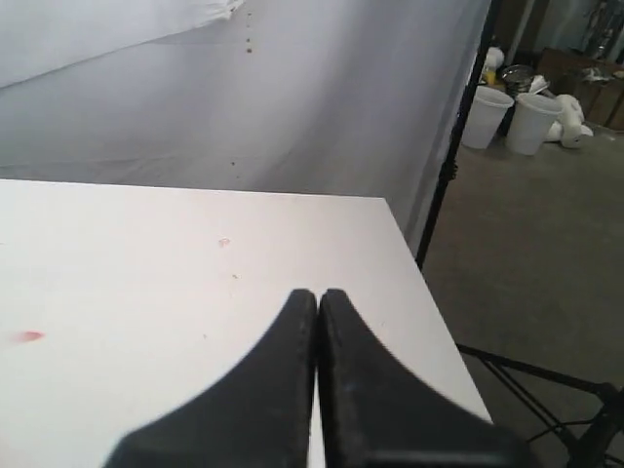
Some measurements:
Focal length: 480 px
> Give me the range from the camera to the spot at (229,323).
1.8 feet
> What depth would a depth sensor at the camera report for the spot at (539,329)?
5.5 feet
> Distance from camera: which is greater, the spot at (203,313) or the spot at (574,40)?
the spot at (574,40)
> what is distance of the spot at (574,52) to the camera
12.0 feet
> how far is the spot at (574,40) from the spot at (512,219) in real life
7.7 feet
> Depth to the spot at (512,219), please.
7.3 feet
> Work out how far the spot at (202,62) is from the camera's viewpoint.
3.0 feet
